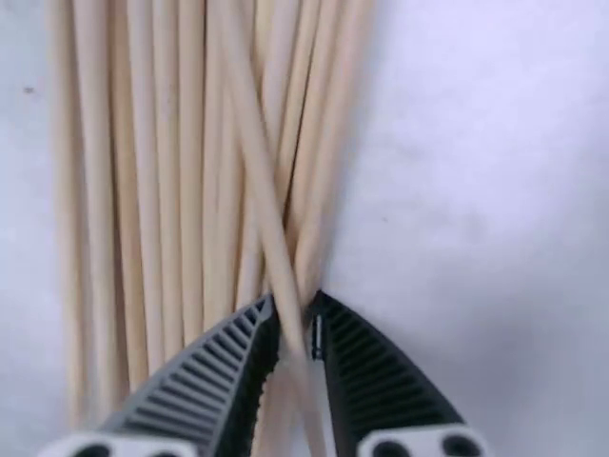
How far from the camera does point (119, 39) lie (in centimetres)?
11.7

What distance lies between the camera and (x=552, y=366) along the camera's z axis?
131mm

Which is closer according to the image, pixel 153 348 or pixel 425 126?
pixel 425 126

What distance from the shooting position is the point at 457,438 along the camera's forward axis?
0.093 metres

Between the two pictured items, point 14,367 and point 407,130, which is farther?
point 14,367

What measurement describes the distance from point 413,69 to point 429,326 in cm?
7.2

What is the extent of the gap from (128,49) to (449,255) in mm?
103

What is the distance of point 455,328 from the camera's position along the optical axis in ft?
0.415

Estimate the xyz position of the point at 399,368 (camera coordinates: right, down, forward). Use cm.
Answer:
(2.9, 4.0, 11.9)

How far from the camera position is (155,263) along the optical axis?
13.9 centimetres

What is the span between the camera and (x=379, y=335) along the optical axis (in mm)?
132

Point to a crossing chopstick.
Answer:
[249, 157]

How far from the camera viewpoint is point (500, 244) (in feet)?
0.375

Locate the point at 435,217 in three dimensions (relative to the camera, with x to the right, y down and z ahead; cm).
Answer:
(3.6, -0.2, 11.2)

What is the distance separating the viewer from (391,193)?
11.0 cm

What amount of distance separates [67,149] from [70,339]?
0.064 metres

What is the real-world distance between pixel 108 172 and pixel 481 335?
0.381 feet
